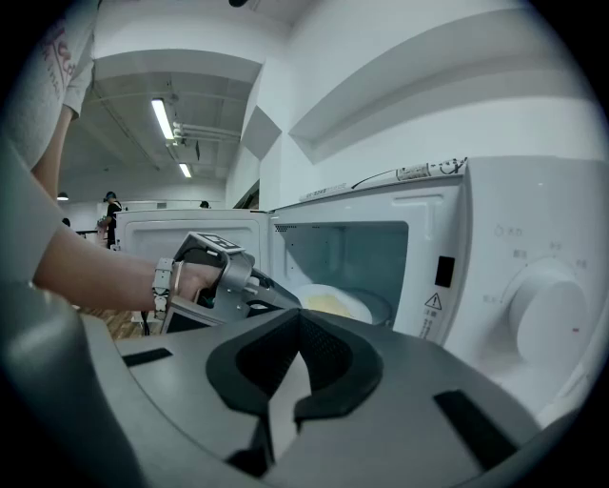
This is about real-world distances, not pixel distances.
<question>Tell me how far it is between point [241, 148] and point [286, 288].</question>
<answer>~281.9 cm.</answer>
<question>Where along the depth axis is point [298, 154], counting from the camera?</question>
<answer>~69.7 cm.</answer>
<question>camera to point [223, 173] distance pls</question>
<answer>~436.4 cm.</answer>
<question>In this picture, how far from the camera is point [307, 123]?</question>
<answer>~57.2 cm.</answer>
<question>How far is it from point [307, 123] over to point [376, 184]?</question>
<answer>~67.5 cm.</answer>
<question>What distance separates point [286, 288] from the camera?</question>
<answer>~36.7 cm.</answer>
